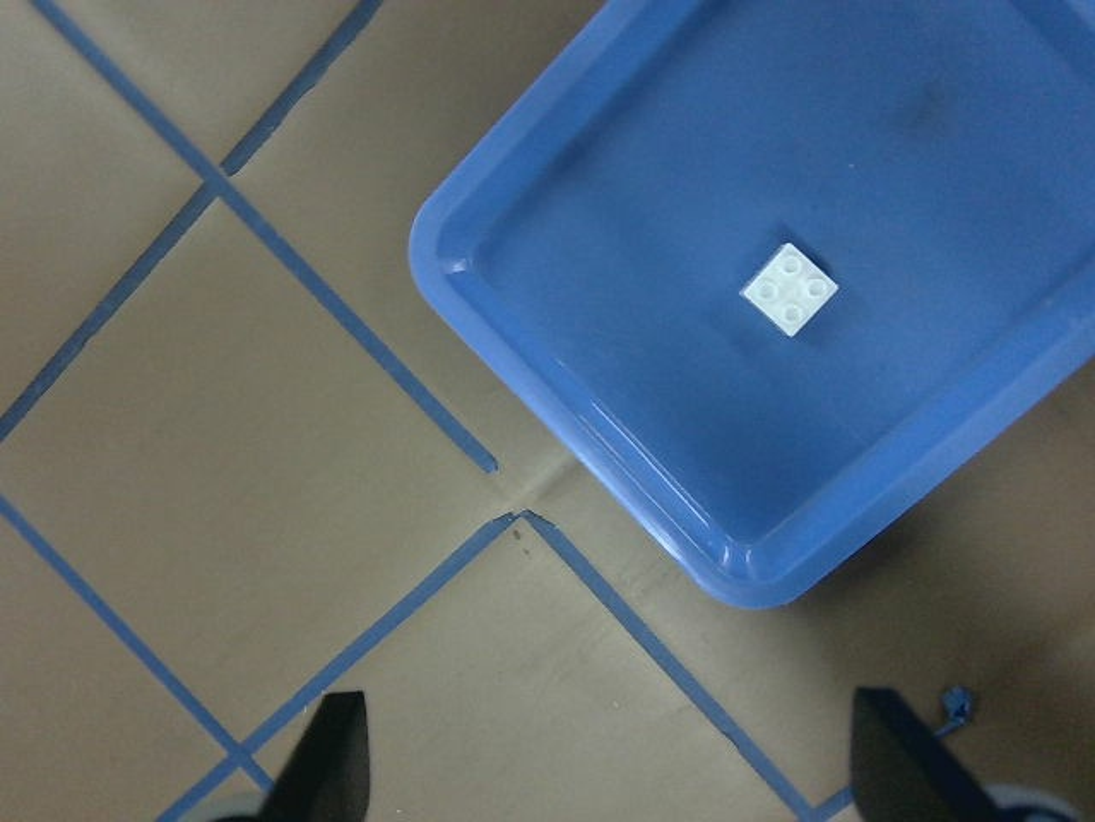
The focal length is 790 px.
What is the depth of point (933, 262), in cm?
38.5
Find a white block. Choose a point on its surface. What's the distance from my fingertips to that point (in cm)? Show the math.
Where the fingertips would meet: pixel (613, 699), depth ≈ 16.0 cm
White block: pixel (789, 290), depth ≈ 37.6 cm
Ahead = object depth - fingertip depth = 37.6 - 16.0 = 21.6 cm
Right of the fingertips ≈ 10.0 cm
Down from the fingertips ≈ -11.6 cm
Total distance = √(ahead² + right² + down²) = √(21.6² + 10.0² + (-11.6)²) = 26.5 cm
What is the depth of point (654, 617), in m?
0.430
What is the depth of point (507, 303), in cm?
41.2
